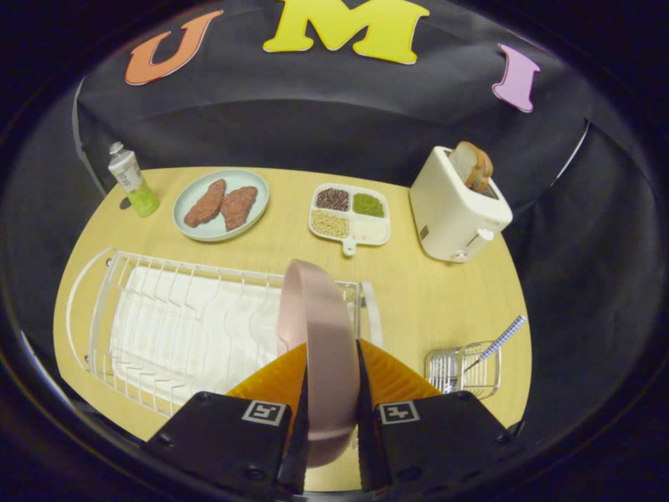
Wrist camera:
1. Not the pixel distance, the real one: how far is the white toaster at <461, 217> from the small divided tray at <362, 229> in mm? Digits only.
197
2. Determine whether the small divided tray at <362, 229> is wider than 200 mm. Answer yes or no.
no
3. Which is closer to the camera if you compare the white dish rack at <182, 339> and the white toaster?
white dish rack
